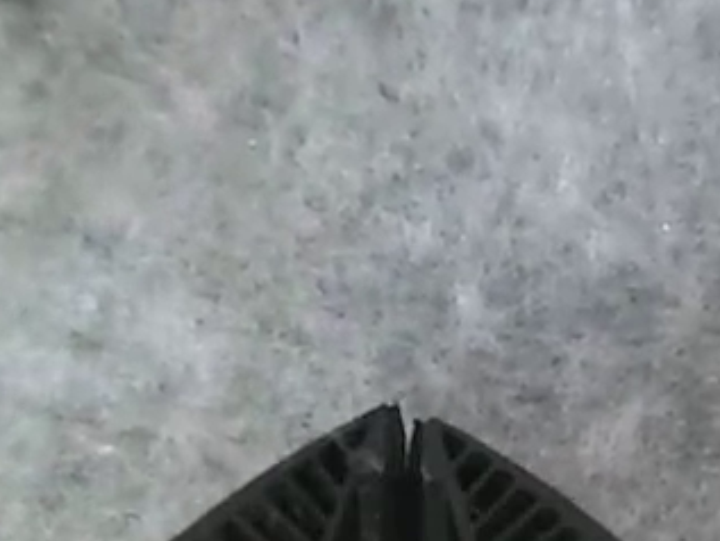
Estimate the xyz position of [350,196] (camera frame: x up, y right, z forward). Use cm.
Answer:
(1.0, -0.1, 13.3)

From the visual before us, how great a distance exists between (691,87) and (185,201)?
6.8cm

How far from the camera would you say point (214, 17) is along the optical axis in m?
0.130

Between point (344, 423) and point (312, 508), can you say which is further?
point (344, 423)

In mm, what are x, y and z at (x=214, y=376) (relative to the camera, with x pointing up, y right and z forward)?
(-14, -18, 134)

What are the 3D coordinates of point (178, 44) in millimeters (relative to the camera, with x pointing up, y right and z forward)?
(28, -22, 130)

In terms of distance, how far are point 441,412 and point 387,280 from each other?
19 mm

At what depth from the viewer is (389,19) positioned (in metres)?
0.131

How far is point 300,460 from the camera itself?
0.377ft

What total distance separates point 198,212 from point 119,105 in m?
0.016

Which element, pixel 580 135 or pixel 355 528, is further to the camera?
pixel 580 135

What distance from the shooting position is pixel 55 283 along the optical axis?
0.132m

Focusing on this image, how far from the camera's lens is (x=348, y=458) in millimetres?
117

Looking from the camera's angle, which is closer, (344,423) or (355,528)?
(355,528)

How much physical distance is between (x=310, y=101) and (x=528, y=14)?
0.100 ft

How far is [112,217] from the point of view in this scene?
0.431 feet

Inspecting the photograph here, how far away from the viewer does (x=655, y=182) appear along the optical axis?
0.134 meters

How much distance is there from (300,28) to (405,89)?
0.049 feet

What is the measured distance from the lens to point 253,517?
107 millimetres

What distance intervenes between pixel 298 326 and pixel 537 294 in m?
0.032

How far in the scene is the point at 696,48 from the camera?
0.133 m
